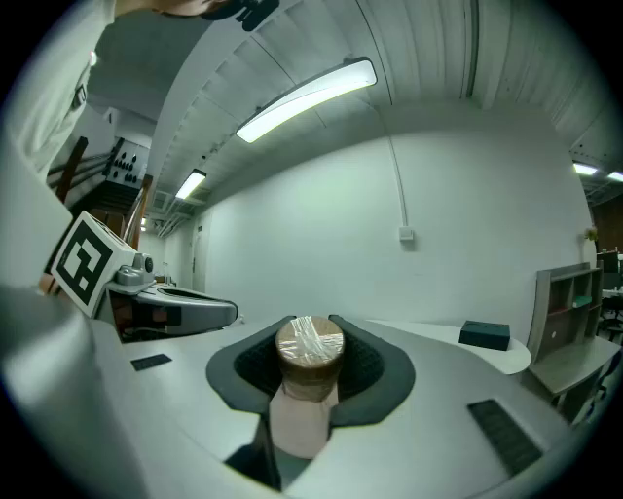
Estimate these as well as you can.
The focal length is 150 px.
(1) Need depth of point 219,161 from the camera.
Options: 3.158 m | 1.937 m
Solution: 1.937 m
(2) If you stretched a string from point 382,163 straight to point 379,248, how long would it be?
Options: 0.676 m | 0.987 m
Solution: 0.676 m
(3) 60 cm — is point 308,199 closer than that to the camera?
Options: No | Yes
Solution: No
